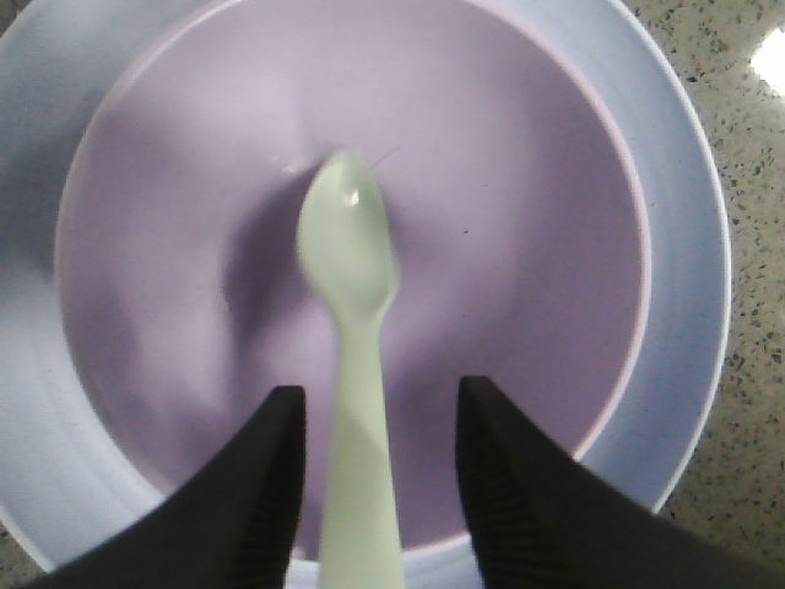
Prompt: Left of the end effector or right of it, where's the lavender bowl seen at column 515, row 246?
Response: Right, judging by the image.

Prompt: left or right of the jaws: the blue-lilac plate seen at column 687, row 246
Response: Confirmed: right.

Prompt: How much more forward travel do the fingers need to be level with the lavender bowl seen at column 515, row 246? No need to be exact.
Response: Looks like 7 cm.

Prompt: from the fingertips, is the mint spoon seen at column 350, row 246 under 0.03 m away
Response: no

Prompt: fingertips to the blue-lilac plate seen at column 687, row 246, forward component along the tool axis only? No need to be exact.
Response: About 8 cm, forward only.

